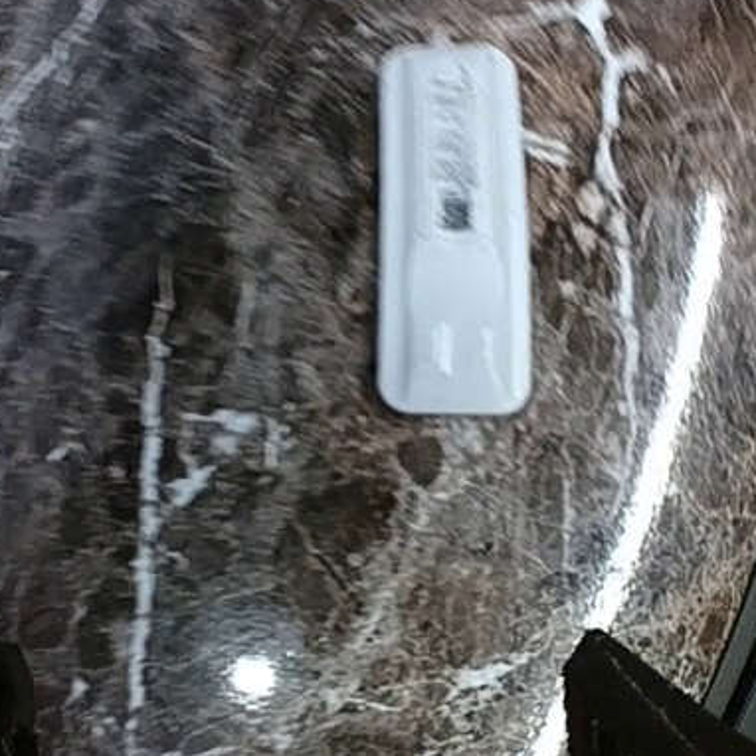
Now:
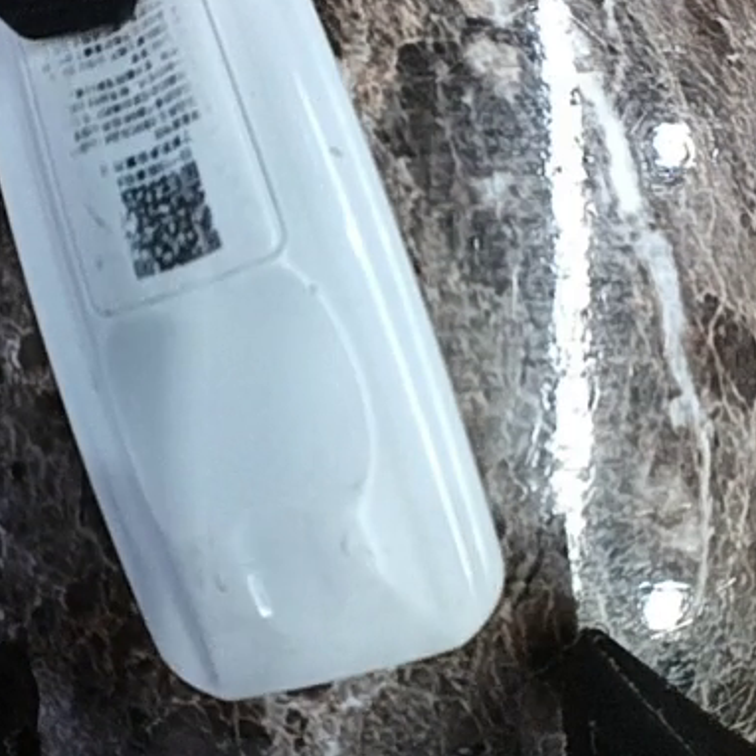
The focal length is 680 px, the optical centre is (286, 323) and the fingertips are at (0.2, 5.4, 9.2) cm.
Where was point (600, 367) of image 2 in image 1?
[591, 374]
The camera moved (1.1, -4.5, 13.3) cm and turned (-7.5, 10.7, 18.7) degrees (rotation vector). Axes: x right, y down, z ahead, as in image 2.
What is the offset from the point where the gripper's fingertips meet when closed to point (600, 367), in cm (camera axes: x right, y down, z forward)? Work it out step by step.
Match in image 1: (591, 374)
Lens distortion: too large to triangulate
Depth ≈ 9.5 cm
Right of the camera ≈ 4.7 cm
Down from the camera ≈ 0.7 cm
Offset = (right, down, depth) − fingertips = (4.7, 0.7, 9.5) − (0.2, 5.4, 9.2) = (4.5, -4.7, 0.3) cm
Between the fingers? no
